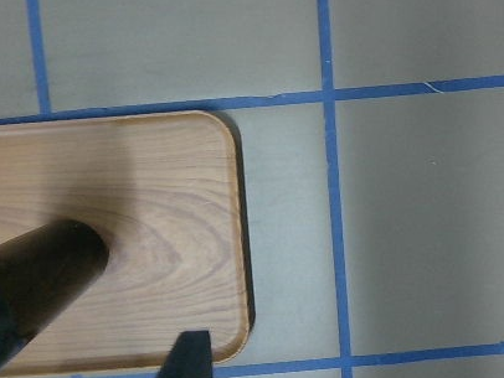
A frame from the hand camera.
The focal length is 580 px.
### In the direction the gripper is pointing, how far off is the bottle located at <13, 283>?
19.0 centimeters

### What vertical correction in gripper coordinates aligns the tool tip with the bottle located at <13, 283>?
5.5 centimeters down

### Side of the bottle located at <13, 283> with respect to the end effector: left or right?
Left

